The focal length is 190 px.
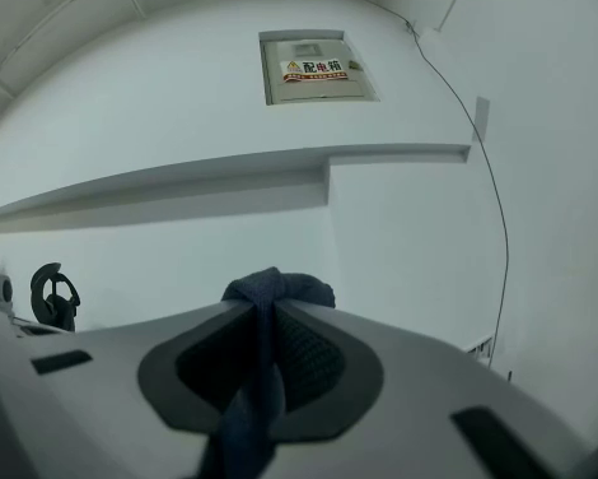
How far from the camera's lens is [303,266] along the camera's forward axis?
693 millimetres

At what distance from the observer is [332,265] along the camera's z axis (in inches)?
27.72

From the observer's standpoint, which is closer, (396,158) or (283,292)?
(283,292)

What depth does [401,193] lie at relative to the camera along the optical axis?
64.2 centimetres

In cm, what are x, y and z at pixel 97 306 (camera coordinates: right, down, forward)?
(-86.6, 35.0, 57.5)

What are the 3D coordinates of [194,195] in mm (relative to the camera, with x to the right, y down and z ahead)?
(-410, -164, 666)

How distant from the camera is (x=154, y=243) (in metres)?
0.633

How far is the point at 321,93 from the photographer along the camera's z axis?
2.140ft

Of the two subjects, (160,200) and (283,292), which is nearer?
(283,292)

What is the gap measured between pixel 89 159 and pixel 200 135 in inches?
21.03

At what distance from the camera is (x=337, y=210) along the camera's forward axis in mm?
627

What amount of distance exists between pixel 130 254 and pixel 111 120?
0.608 meters

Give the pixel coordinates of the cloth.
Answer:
[261, 378]

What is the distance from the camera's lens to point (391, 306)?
0.602 meters

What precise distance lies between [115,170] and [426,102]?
1.308 meters

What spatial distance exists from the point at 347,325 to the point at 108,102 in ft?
3.942

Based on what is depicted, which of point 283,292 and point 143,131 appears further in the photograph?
point 143,131

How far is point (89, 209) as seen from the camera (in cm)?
59.4
